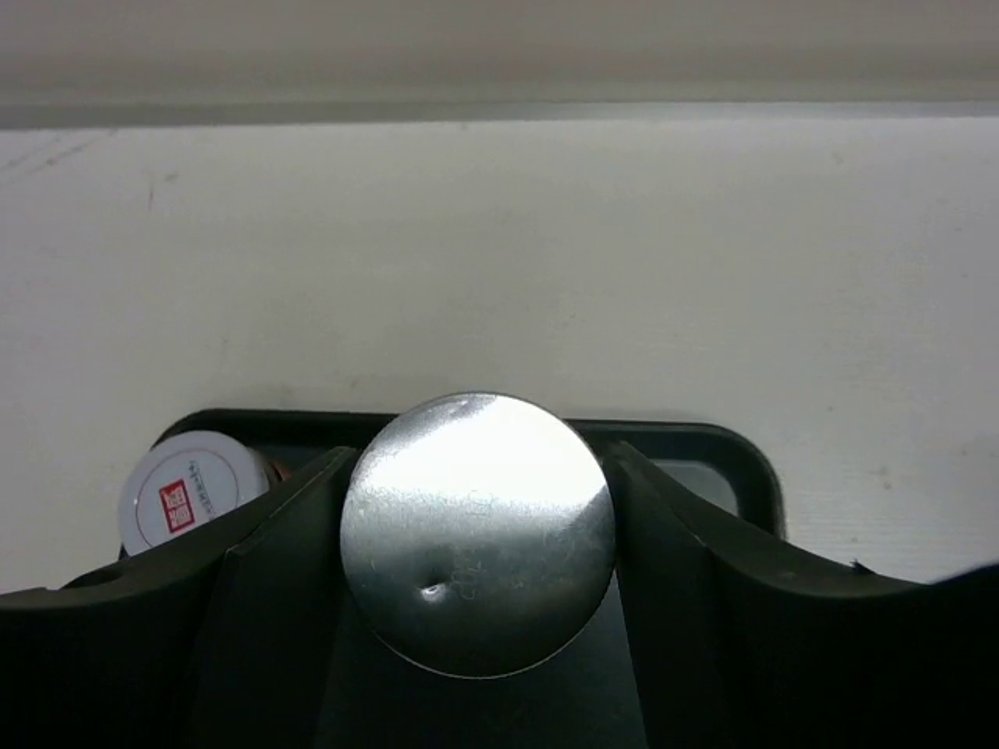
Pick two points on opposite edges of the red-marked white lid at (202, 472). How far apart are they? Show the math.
True size ≈ 5.9 cm
Opposite edges: (119, 514), (248, 450)
Size in pixels = √((248 - 119)² + (514 - 450)²) = 144 px
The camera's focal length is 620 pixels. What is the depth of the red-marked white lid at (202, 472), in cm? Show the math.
Depth = focal length × true size / size in pixels = 620 × 5.9 / 144 = 25.4 cm
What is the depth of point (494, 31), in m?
0.388
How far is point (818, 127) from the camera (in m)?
0.407
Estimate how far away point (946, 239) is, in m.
0.370
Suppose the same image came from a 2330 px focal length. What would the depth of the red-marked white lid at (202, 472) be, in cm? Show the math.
Depth = focal length × true size / size in pixels = 2330 × 5.9 / 144 = 95.5 cm
